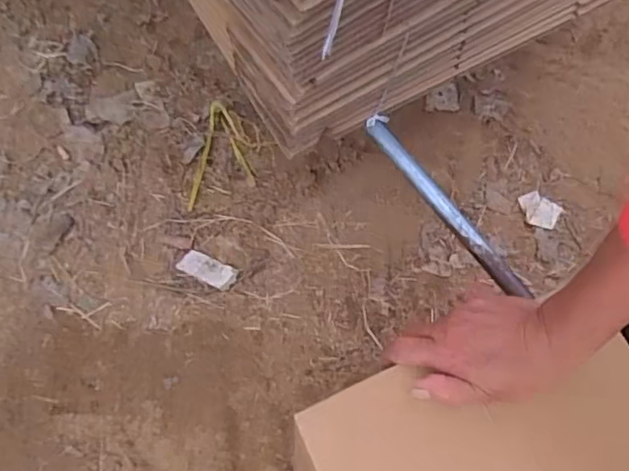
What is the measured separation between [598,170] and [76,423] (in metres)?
0.982

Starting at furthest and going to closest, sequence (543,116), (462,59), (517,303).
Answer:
1. (543,116)
2. (462,59)
3. (517,303)

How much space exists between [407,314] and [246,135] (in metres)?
0.424

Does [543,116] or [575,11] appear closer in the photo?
[575,11]

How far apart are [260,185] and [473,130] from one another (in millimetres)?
419

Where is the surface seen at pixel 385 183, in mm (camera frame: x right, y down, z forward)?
(124, -91, 1067)

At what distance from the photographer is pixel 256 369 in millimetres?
927

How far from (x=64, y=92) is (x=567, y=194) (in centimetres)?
95.2

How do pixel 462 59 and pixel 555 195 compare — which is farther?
pixel 555 195

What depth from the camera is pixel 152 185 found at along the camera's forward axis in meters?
1.048

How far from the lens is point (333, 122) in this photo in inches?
28.81

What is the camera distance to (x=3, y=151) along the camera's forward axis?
109.8 cm

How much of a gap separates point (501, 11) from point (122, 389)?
29.79 inches

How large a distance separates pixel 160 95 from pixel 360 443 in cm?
87.7

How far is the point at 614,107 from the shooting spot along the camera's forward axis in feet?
3.878

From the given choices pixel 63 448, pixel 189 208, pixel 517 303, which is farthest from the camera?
pixel 189 208

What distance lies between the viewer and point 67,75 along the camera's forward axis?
1.161 meters

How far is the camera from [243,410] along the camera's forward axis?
0.901 metres

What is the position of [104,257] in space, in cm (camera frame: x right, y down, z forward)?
(-34.3, 3.6, 99.1)

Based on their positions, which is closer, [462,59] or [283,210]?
[462,59]

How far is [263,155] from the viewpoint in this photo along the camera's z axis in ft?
3.517

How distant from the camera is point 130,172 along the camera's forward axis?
1.066 meters

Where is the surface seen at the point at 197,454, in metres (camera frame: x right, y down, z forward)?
(-0.167, 0.314, 0.871)
